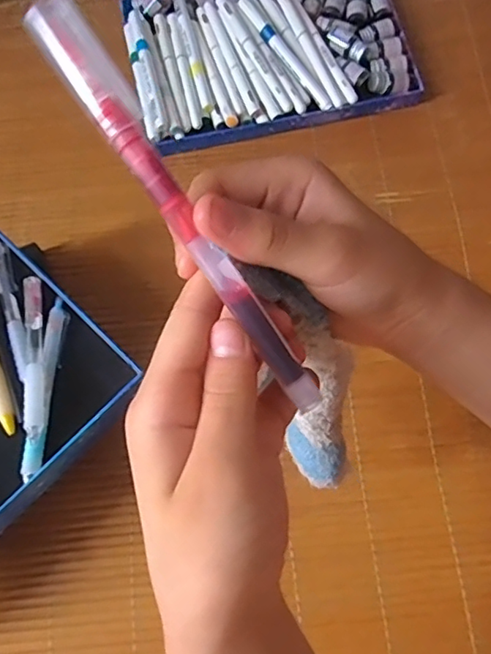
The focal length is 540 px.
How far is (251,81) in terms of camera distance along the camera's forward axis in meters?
0.538

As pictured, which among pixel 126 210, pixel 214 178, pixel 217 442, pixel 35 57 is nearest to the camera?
pixel 217 442

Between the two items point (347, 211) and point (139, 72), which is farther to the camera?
point (139, 72)

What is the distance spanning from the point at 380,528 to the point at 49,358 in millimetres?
275

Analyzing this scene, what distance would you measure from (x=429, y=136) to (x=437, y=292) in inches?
15.70

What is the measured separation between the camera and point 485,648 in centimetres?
36.9

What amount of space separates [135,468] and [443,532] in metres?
0.320

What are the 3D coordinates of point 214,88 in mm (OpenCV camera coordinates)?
(-29, -234, 542)

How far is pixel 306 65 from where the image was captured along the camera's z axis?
1.776 feet

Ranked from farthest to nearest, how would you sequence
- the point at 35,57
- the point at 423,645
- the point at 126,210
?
the point at 35,57 → the point at 126,210 → the point at 423,645

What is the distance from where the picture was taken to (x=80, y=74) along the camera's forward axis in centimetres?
15.9

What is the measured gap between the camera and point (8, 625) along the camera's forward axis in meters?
0.392

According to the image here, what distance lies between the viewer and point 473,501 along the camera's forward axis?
40.4 cm

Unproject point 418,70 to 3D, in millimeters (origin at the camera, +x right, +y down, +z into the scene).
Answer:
(178, -261, 556)

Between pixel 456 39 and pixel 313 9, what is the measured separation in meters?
0.154

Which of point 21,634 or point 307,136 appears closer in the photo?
point 21,634

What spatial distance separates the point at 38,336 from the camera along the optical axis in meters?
0.403

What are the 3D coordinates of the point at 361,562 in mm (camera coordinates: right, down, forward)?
(87, 176, 394)

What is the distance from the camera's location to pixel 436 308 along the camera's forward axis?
0.197 metres

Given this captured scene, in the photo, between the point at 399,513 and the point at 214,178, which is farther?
the point at 399,513

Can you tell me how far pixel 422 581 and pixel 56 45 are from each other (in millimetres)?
394

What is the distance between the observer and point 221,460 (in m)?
0.148
